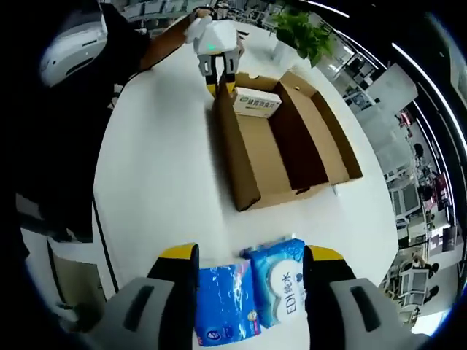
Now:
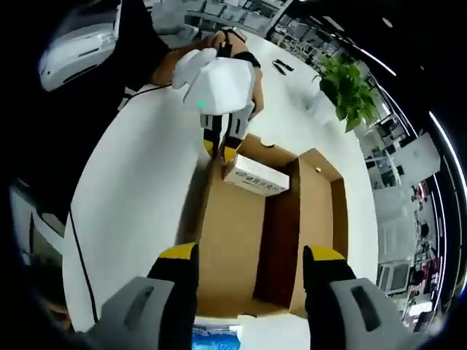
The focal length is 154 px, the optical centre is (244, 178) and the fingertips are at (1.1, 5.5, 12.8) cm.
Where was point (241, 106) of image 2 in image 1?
[234, 46]
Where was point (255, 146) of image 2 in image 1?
[246, 80]
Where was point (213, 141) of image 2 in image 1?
[215, 84]
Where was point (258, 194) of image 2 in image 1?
[260, 117]
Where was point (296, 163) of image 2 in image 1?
[280, 84]
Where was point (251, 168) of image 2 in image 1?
[249, 92]
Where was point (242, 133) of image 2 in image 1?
[236, 69]
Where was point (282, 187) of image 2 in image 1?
[277, 101]
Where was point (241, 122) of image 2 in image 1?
[233, 60]
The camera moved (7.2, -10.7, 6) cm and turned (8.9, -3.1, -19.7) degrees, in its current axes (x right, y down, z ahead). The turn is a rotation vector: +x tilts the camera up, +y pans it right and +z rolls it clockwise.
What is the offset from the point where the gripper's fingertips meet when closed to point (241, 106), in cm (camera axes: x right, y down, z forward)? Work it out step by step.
Match in image 1: (234, 46)
Lens distortion: too large to triangulate
Depth by eye ≈ 15.9 cm
Right of the camera ≈ -0.4 cm
Down from the camera ≈ -8.1 cm
Offset = (right, down, depth) − fingertips = (-0.4, -8.1, 15.9) − (1.1, 5.5, 12.8) = (-1.5, -13.6, 3.1) cm
Is that point where the fingertips would close? no
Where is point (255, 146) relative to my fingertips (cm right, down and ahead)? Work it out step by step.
Match in image 1: (246, 80)
Lens distortion: too large to triangulate
Depth by eye ≈ 28.9 cm
Right of the camera = (x − centre x) × depth ÷ focal length = (255 − 244) × 28.9 ÷ 154 = 2.1 cm
Down from the camera = (y − centre y) × depth ÷ focal length = (146 − 178) × 28.9 ÷ 154 = -6.0 cm
Offset = (right, down, depth) − fingertips = (2.1, -6.0, 28.9) − (1.1, 5.5, 12.8) = (1.0, -11.5, 16.1) cm
Is that point where the fingertips would close? no
